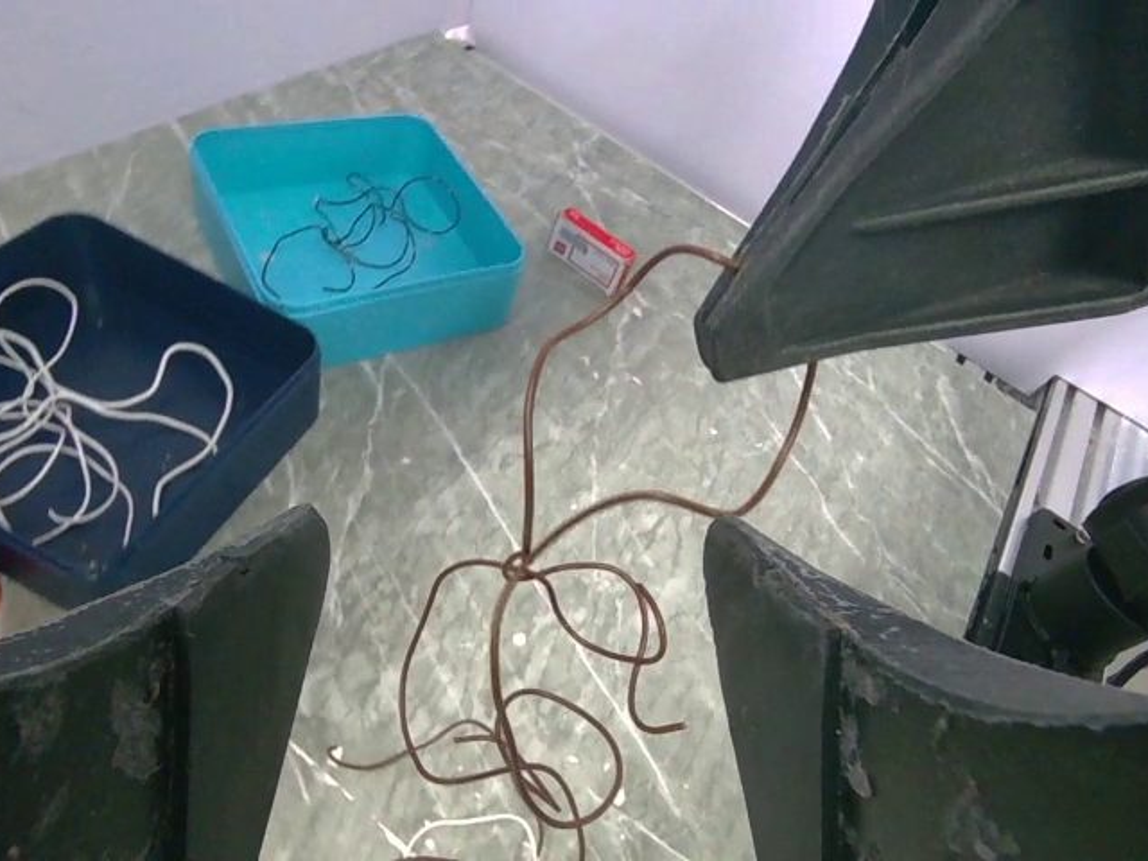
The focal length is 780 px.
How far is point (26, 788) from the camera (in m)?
0.063
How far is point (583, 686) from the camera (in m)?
0.420
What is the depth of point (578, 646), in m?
0.434
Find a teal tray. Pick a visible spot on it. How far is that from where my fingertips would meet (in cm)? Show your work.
Where the fingertips would meet: pixel (513, 526), depth ≈ 14.9 cm
Teal tray: pixel (415, 305), depth ≈ 50.4 cm
Ahead = object depth - fingertip depth = 50.4 - 14.9 = 35.5 cm
Right of the fingertips ≈ -7.8 cm
Down from the fingertips ≈ -10.2 cm
Straight-line distance = sqrt(ahead^2 + right^2 + down^2) = sqrt(35.5^2 + (-7.8)^2 + (-10.2)^2) = 37.8 cm
